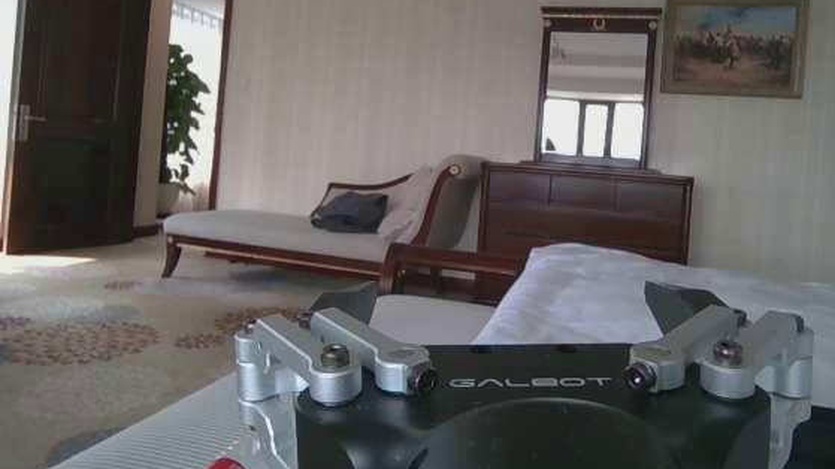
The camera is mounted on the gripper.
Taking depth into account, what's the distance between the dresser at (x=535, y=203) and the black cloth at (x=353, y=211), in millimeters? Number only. 1083
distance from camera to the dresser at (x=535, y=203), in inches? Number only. 131.0
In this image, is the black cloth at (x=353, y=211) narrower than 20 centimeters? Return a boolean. False
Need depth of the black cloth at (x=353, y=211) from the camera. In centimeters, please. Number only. 350.5
